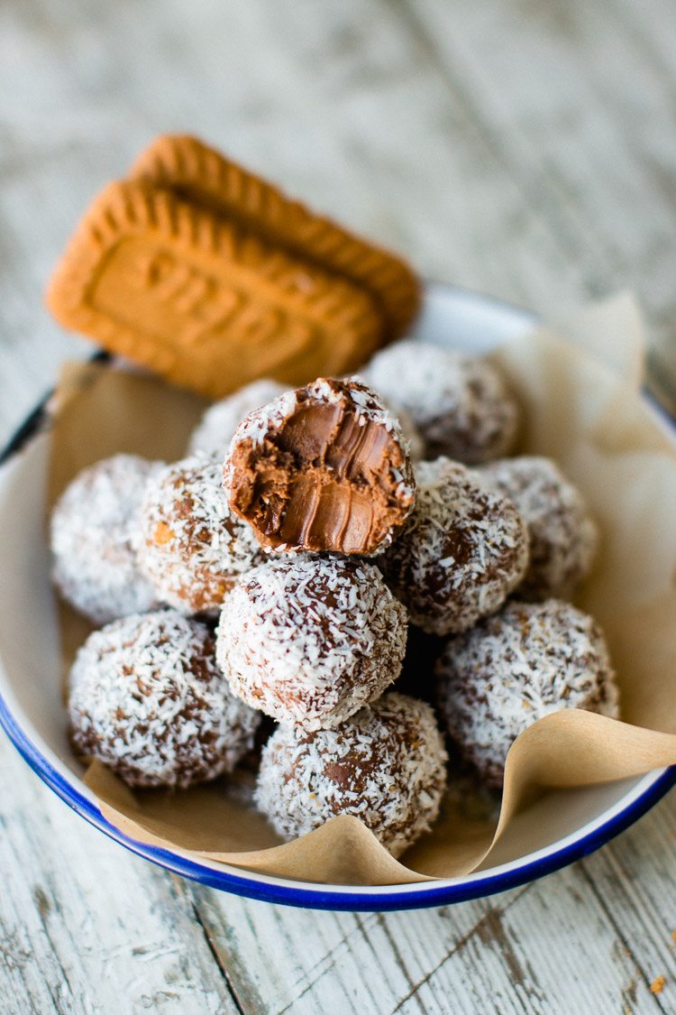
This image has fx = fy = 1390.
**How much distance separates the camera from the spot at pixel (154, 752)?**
Approx. 0.219 metres.

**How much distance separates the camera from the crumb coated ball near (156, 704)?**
Approx. 0.218 metres.

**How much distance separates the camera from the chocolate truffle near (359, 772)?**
Approx. 0.211 metres.

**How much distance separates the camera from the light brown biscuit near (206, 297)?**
Approx. 0.269 metres.

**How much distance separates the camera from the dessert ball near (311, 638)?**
Approx. 0.201 metres.

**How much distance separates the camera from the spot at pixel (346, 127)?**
Approx. 0.355 metres.

